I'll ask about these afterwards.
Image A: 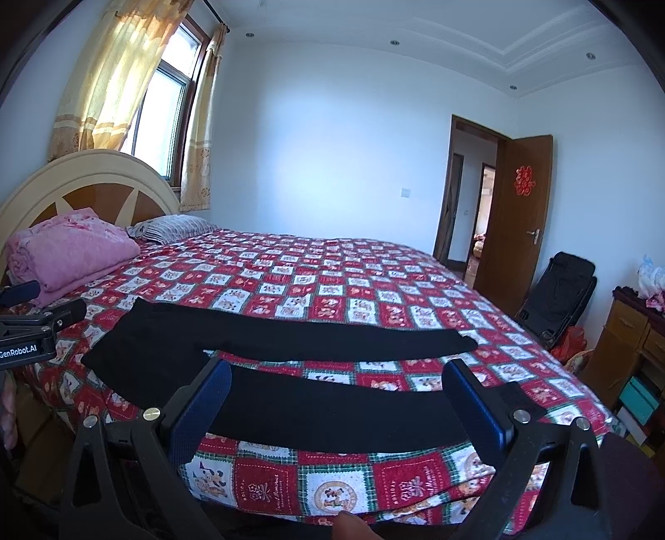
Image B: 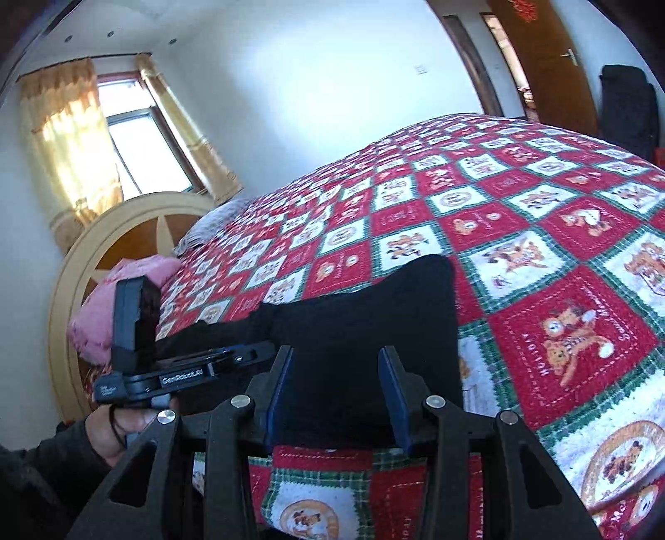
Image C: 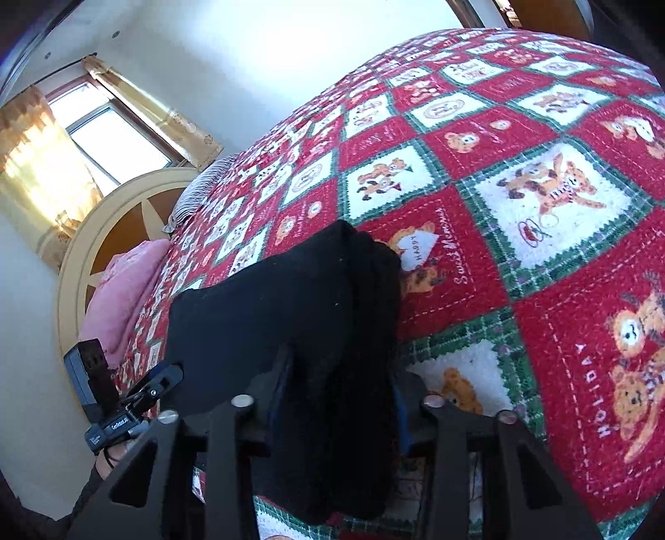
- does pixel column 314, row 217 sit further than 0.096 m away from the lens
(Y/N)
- Y
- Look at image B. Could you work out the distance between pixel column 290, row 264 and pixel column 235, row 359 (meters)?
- 0.26 m
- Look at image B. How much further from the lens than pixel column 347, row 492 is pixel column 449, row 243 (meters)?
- 0.14 m
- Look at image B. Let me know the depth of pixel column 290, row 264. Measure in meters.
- 0.45 m
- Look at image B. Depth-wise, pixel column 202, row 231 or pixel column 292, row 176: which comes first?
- pixel column 202, row 231
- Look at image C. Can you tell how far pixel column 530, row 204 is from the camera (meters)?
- 0.10 m
